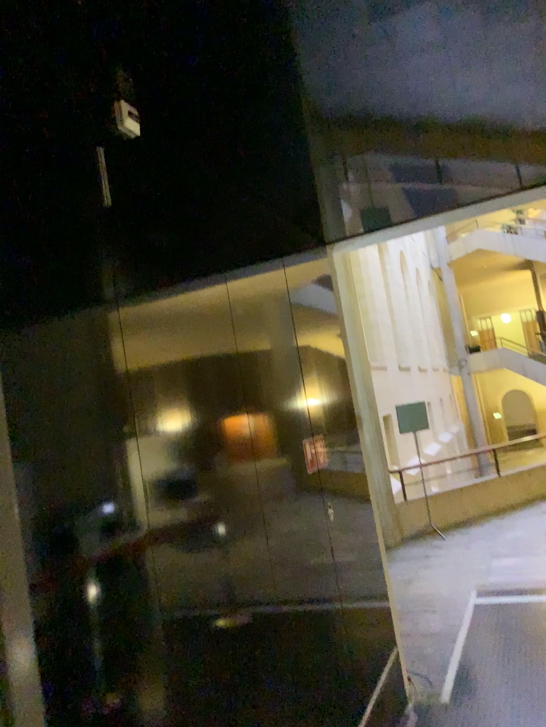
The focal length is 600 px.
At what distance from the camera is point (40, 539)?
3.95 feet

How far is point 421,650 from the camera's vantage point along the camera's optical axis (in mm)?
4500

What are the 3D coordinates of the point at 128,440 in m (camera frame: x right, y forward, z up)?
(-0.38, 1.59, -0.22)

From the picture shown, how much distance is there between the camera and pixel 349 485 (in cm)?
348

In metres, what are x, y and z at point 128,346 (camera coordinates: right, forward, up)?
(-0.40, 1.66, 0.03)

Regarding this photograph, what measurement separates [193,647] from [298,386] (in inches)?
60.7

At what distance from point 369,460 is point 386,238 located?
1.41 metres

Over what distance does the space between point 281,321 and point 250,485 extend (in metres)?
0.94

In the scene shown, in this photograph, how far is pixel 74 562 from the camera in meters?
1.29

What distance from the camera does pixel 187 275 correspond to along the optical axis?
206cm

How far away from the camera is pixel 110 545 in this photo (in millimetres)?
1431

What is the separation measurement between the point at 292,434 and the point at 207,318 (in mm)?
937

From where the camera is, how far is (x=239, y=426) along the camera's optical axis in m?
2.13

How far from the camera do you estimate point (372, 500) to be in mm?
3902

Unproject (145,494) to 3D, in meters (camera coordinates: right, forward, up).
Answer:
(-0.34, 1.61, -0.37)

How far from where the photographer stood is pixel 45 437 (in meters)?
1.29

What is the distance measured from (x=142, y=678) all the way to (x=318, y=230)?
2992 millimetres

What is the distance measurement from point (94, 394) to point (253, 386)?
102cm
